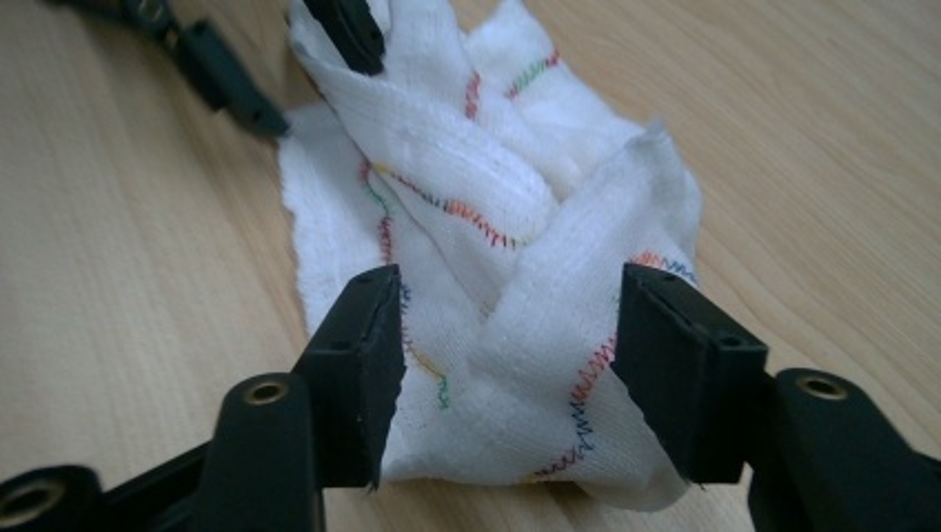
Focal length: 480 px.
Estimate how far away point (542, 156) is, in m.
0.149
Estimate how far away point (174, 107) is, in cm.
18.3
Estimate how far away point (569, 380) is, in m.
0.107
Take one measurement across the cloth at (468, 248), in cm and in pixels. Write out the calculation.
Physical size ≈ 12.2 cm
Opposite edges: (295, 239), (690, 261)
Size in the image = sqrt((690 - 295)^2 + (261 - 239)^2) = 396 px
